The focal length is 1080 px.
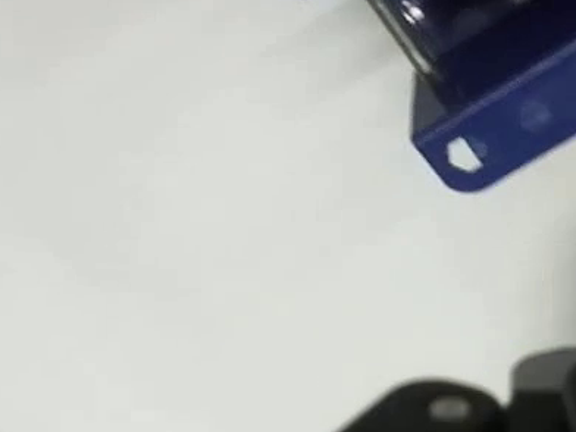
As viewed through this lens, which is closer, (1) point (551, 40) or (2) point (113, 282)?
(1) point (551, 40)

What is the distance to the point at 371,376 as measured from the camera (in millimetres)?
425

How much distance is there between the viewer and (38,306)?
0.446 m

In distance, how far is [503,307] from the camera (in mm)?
402

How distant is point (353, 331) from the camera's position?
0.419 meters

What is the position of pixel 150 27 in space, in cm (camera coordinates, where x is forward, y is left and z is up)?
(39.3, 4.4, 6.3)

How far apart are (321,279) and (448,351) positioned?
56 millimetres

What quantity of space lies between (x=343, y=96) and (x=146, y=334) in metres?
0.127

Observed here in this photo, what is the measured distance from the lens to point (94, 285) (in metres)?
0.437

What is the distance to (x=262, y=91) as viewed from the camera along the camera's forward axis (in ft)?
1.290

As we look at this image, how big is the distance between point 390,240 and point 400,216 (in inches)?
0.41

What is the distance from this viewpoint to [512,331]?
0.404 metres

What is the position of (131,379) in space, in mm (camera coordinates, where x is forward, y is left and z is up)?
(450, 60, -66)

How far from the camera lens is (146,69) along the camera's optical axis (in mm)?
399

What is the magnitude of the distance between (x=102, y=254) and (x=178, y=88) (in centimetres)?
7.4

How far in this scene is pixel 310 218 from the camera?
40.6 centimetres

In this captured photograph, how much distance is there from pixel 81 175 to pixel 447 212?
13.3cm

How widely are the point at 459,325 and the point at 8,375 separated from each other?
18.2cm

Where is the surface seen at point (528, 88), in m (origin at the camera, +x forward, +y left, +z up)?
(0.294, -0.065, 0.035)
